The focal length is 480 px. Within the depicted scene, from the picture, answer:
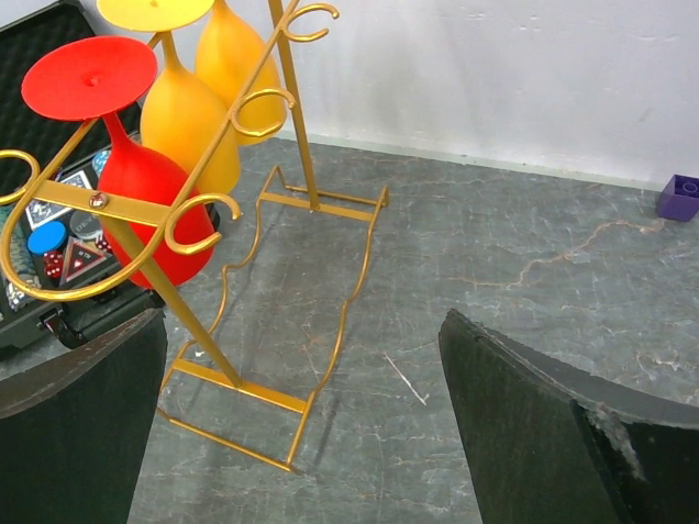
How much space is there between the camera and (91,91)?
0.818 ft

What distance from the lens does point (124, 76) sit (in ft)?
0.842

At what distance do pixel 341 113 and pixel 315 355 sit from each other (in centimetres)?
35.8

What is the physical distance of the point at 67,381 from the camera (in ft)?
0.276

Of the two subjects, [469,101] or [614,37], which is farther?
[469,101]

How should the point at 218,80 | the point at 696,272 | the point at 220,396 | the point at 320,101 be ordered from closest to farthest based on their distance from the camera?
the point at 218,80 → the point at 220,396 → the point at 696,272 → the point at 320,101

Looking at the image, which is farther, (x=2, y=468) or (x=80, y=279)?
(x=80, y=279)

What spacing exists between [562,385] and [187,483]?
0.463m

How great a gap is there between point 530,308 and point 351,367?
0.205 metres

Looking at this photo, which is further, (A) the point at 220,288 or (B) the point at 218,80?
(A) the point at 220,288

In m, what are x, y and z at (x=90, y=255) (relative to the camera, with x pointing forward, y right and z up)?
(0.550, -0.315, 0.008)

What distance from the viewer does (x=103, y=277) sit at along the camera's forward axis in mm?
533

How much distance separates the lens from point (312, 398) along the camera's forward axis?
17.67 inches

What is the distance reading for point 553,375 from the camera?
0.094 meters

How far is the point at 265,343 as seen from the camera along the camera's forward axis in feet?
1.752

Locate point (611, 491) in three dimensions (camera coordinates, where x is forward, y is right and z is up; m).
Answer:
(0.069, 0.037, -0.032)

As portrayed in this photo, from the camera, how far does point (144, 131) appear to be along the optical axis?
0.371m

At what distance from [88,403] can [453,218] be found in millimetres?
554

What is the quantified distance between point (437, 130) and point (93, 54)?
1.581ft

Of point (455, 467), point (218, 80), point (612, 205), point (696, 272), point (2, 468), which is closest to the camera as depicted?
point (2, 468)

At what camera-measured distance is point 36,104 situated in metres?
0.237

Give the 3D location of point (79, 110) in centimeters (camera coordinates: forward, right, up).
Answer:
(24.1, -14.4, 8.1)

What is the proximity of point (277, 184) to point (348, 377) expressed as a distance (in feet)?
0.979
